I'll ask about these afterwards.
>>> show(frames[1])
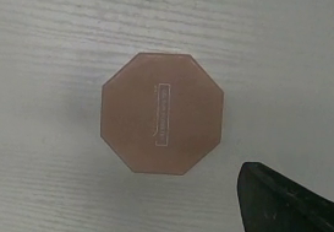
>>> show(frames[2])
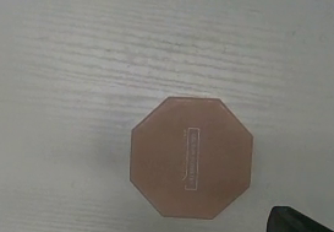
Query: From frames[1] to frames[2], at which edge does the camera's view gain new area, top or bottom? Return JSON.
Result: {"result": "top"}
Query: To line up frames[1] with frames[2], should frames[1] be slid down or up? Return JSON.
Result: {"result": "down"}
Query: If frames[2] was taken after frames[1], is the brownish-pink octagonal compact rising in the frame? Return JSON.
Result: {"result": "no"}
